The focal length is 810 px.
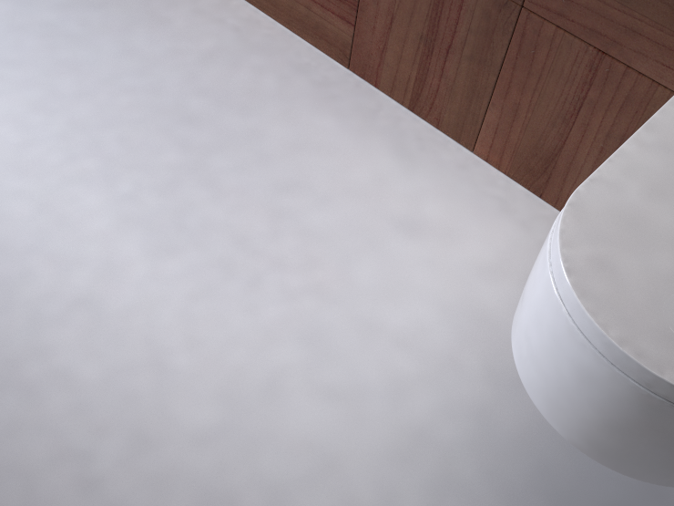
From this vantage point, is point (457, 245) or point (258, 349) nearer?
point (258, 349)

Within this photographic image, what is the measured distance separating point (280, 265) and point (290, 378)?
211 mm

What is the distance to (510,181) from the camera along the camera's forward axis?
1.50m

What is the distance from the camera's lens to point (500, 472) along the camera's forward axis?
1.13 meters

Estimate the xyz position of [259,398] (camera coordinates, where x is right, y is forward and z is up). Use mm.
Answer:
(-113, 1161, -211)

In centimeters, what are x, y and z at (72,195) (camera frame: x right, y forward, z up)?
(-45, 136, 10)

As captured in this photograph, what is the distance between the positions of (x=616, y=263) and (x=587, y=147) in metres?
0.58

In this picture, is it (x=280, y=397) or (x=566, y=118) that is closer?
(x=280, y=397)

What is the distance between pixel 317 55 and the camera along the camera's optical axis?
1668 millimetres

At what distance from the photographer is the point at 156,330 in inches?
47.7

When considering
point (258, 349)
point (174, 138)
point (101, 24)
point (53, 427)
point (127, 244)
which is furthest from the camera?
point (101, 24)

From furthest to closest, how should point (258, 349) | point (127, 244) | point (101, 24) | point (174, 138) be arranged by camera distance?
point (101, 24), point (174, 138), point (127, 244), point (258, 349)

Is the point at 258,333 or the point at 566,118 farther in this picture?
the point at 566,118

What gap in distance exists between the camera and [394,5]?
1467mm

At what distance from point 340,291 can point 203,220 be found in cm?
27

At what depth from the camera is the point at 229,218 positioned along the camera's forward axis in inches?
53.8

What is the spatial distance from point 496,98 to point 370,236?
33 centimetres

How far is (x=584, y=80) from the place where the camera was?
1.28 metres

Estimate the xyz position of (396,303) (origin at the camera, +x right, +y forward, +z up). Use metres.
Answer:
(0.09, 1.30, -0.08)

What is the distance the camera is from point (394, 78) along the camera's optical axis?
1568 mm

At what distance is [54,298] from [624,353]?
85 centimetres

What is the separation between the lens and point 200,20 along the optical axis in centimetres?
170

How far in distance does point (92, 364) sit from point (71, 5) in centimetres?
88
